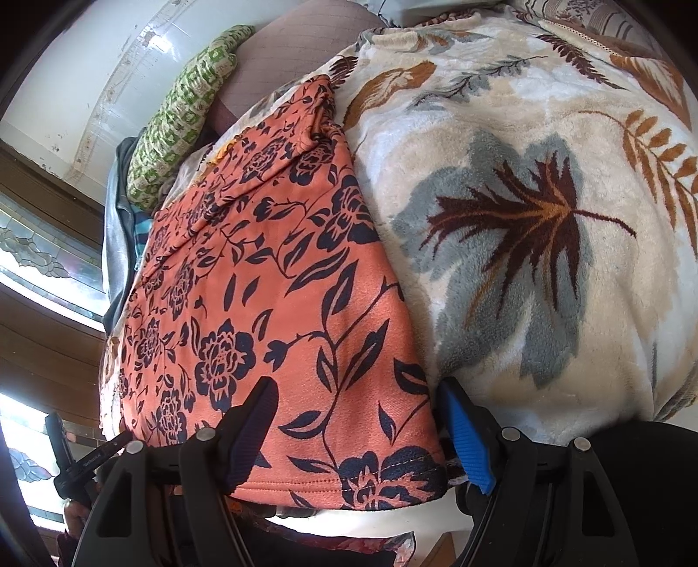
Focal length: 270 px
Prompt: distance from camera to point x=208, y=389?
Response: ~18.3 cm.

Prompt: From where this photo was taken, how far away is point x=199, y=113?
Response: ~44.9 cm.

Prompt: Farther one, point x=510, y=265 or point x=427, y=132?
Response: Point x=427, y=132.

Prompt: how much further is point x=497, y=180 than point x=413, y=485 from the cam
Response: ~3.2 cm.

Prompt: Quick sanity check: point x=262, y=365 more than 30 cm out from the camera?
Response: No.

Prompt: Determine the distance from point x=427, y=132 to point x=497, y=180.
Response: ~5.1 cm.

